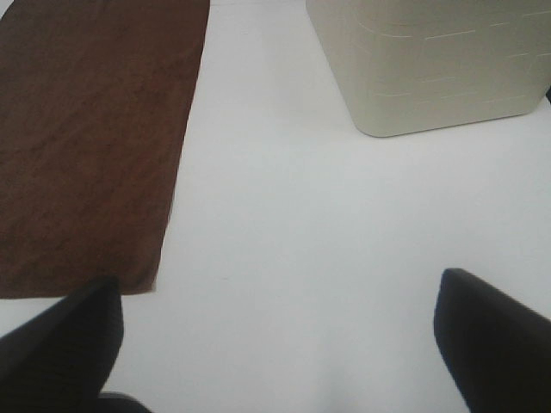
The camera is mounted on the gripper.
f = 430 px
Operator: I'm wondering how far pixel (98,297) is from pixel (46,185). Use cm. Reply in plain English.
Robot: Pixel (46,185) and pixel (98,297) sit about 40.7 cm from each other.
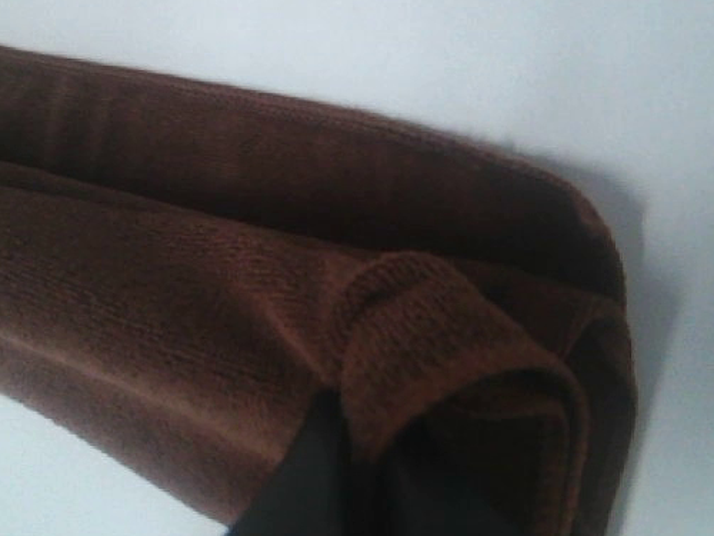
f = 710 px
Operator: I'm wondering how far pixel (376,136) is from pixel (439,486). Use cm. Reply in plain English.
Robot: Pixel (439,486) and pixel (376,136) sit about 10.4 cm from each other.
